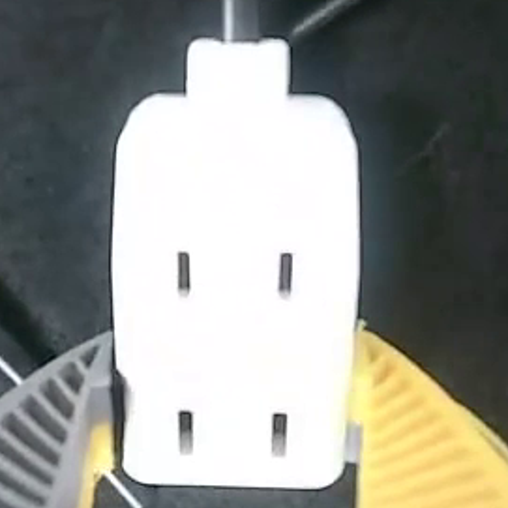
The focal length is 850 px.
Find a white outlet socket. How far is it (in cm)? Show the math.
Location: (237, 291)
Edges: (235, 44), (235, 486)
Size in pixels = 486 - 44 = 442 px
Physical size: about 5.4 cm
Depth = focal length * physical size / size in pixels = 850 * 5.4 / 442 = 10.4 cm
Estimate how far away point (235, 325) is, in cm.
9.9
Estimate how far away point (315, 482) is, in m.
0.106
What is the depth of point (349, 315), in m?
0.100
